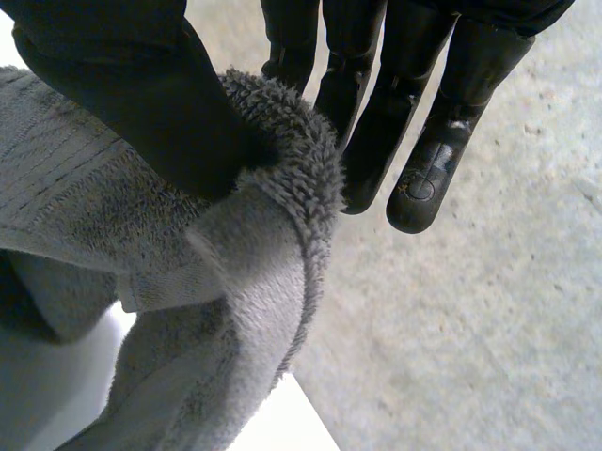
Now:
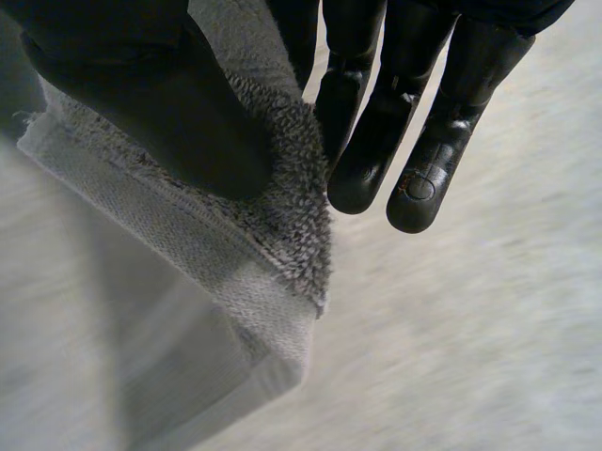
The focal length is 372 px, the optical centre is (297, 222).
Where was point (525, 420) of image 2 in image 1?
out of view
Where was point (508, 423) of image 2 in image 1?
out of view
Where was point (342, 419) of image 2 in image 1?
out of view
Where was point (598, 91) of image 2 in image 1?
out of view
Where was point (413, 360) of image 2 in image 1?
out of view
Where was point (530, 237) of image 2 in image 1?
out of view
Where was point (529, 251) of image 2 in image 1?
out of view
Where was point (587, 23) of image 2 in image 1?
out of view
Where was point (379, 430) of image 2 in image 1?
out of view
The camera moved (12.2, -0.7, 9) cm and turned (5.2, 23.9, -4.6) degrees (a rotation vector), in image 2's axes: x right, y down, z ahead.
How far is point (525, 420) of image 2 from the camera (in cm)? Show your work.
Same point in image 1: out of view, so can't triangulate
Depth by eye ~ 60.7 cm
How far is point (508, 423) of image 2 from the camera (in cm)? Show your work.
Same point in image 1: out of view, so can't triangulate
Depth by eye ~ 60.3 cm
